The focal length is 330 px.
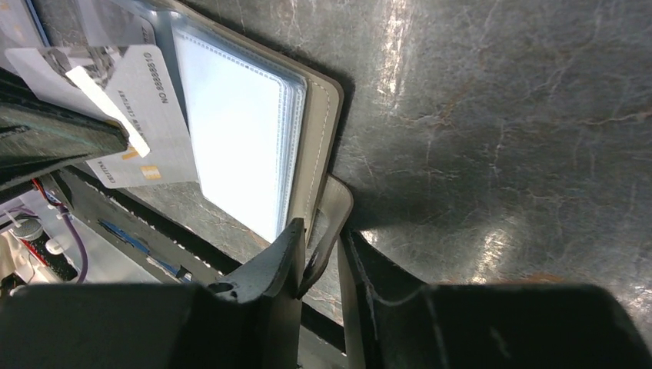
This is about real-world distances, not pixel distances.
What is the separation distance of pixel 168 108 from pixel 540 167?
0.151 metres

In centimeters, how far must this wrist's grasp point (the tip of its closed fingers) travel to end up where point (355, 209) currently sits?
1.8

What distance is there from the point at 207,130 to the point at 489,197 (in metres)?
0.121

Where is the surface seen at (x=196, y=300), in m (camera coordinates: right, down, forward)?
(-0.013, 0.011, 0.033)

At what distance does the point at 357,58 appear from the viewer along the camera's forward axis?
0.341ft

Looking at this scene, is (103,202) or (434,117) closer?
(434,117)

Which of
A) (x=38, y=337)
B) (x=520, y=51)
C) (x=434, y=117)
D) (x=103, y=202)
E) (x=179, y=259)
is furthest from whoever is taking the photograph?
(x=103, y=202)

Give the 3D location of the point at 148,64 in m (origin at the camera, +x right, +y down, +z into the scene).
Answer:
(-0.073, -0.050, 0.137)

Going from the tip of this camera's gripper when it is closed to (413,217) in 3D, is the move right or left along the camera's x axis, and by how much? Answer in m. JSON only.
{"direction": "right", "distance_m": 0.035}

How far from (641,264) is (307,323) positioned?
0.197 meters

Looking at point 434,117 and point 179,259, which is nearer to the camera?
point 434,117

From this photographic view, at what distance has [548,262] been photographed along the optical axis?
10.5 cm

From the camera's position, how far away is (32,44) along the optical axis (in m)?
0.238

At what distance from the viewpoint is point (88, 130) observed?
0.484ft

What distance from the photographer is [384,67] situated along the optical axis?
0.329 ft

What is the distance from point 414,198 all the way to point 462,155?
1.01 inches

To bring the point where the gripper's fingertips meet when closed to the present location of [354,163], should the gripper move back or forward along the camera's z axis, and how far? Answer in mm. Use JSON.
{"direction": "back", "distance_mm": 21}

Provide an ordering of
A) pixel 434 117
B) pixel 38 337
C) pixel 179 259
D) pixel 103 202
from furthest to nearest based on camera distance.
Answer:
pixel 103 202 > pixel 179 259 > pixel 434 117 > pixel 38 337

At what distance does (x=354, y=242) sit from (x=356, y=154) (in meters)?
0.034

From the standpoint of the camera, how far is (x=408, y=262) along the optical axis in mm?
142

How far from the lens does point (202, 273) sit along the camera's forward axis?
11.98 inches

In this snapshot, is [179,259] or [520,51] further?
[179,259]

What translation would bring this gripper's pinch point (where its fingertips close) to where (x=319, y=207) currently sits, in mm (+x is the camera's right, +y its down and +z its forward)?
(-1, -8, 1)

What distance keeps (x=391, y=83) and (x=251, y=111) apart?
2.24 inches

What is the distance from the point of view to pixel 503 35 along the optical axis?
0.079m

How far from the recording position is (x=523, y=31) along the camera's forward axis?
77mm

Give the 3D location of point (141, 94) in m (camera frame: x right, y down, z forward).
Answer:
(-0.081, -0.041, 0.147)
